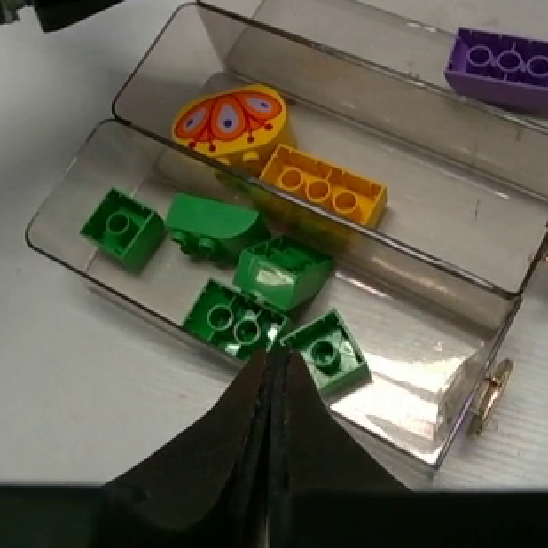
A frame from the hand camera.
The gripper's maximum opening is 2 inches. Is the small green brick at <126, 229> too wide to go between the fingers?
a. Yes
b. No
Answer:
b.
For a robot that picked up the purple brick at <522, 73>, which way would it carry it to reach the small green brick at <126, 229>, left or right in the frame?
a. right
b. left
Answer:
b.
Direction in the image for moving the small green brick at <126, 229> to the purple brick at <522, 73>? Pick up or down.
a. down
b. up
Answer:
b.
